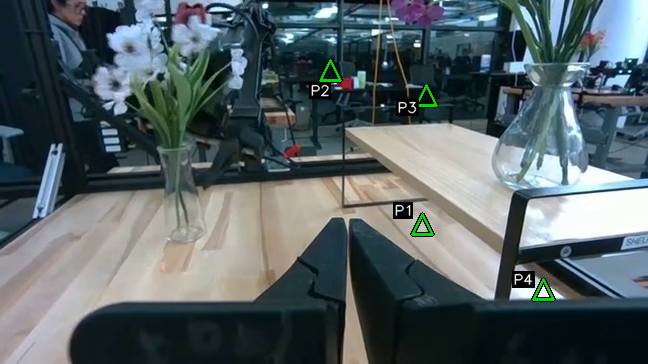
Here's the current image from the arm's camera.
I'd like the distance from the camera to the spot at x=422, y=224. The distance from the camera to the spot at x=422, y=224 is 20.9 inches.
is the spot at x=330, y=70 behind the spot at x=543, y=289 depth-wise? yes
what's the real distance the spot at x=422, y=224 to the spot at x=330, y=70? The distance of the spot at x=422, y=224 from the spot at x=330, y=70 is about 144.6 inches.
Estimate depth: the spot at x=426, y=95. Judging by eye, the spot at x=426, y=95 is 164.8 inches from the camera.
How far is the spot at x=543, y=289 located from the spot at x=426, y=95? A straight line from the spot at x=543, y=289 to the spot at x=426, y=95 would be 162.5 inches long.
